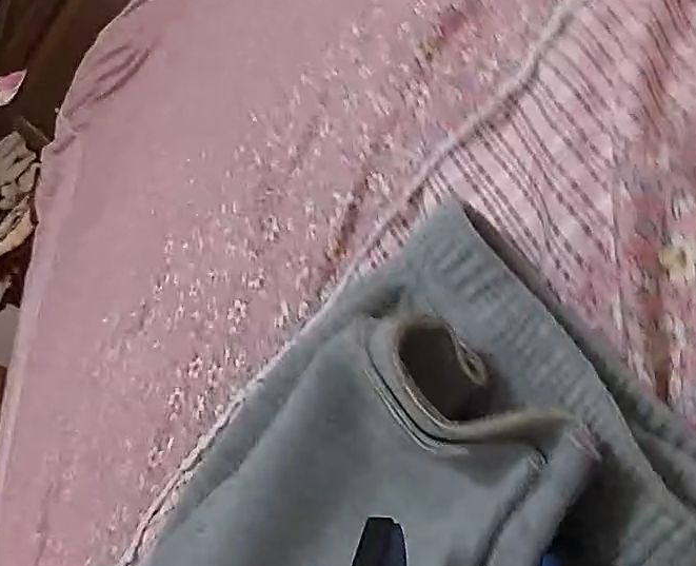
- How far from the surface at (x=682, y=83) is the surface at (x=132, y=175)?
- 27.2 in
- Which has more distance from the camera: the surface at (x=220, y=121) or the surface at (x=132, y=175)?
- the surface at (x=132, y=175)
- So how far away from us is the surface at (x=682, y=83) in this picture?
- 6.2 in
- What is the distance between the camera and the surface at (x=191, y=55)?
- 33.0 in
- What depth does the camera see the surface at (x=88, y=180) at?
- 44.7 in
- Please determine whether the surface at (x=301, y=296) is closer to the camera than the surface at (x=694, y=72). Reply YES or NO.
- NO
- What's the length of the vector from the surface at (x=191, y=55) to the surface at (x=88, y=180)?
- 16.3 in
